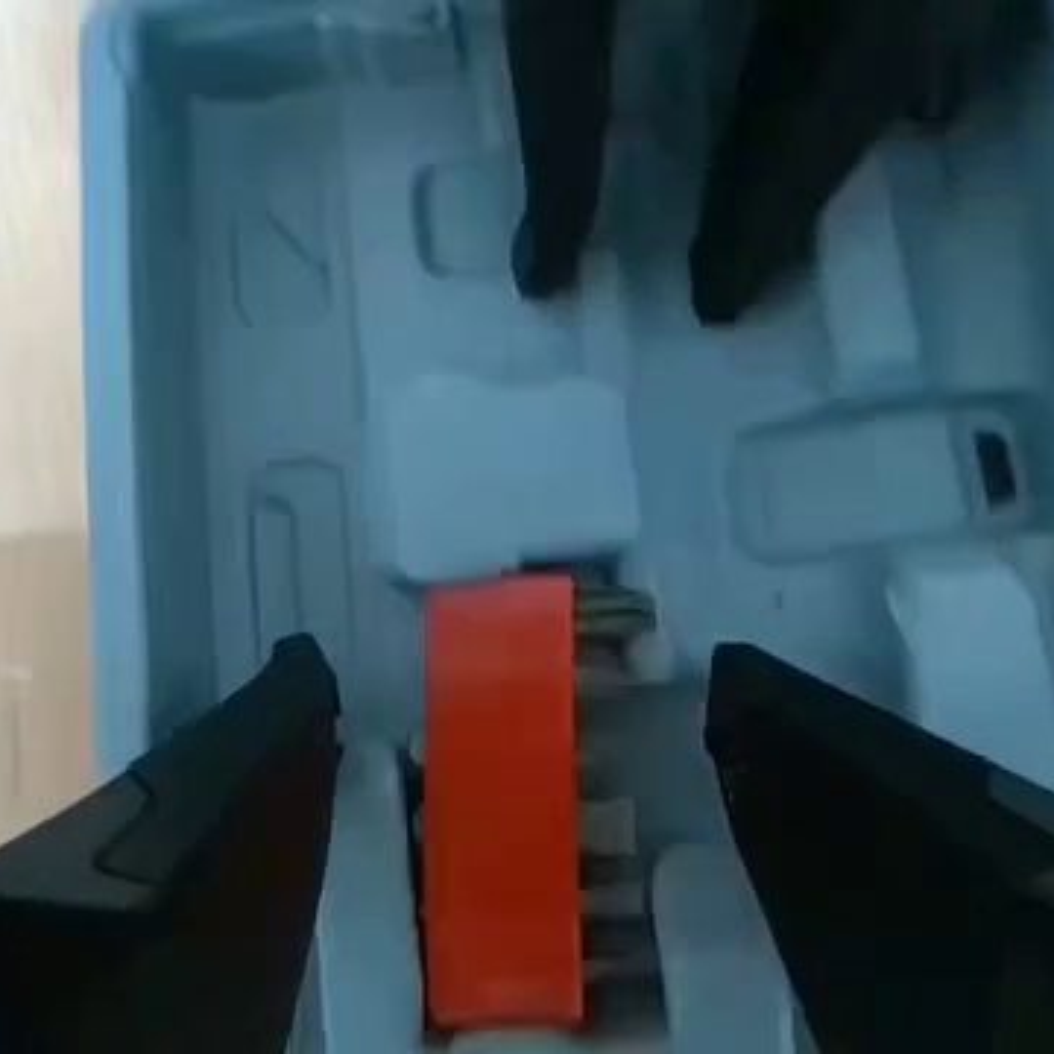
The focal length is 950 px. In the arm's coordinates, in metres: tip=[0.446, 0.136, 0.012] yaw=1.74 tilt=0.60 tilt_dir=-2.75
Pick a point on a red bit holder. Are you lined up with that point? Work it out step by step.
Red bit holder: at (499, 791)
Where the gripper would land if it went straight down: (542, 692)
Error right in the image: about -0.005 m
Error up in the image: about -0.011 m
Image right, in the arm's axes = (cos(yaw), sin(yaw)) = (cos(1.74), sin(1.74)) = (-0.168, 0.986)
Image up, in the arm's axes = (-sin(yaw), cos(yaw)) = (-0.986, -0.168)
Move = error right * image right + error up * image up = -0.005 * (-0.168, 0.986) + (-0.011) * (-0.986, -0.168) = (0.012, -0.003) m
Target = tip + move = (0.446, 0.136) + (0.012, -0.003) = (0.458, 0.133) m
Distance to move = sqrt(0.012^2 + (-0.003)^2) = 0.012 m
Lined up (within 0.02 m)? 0.012 < 0.02, so yes
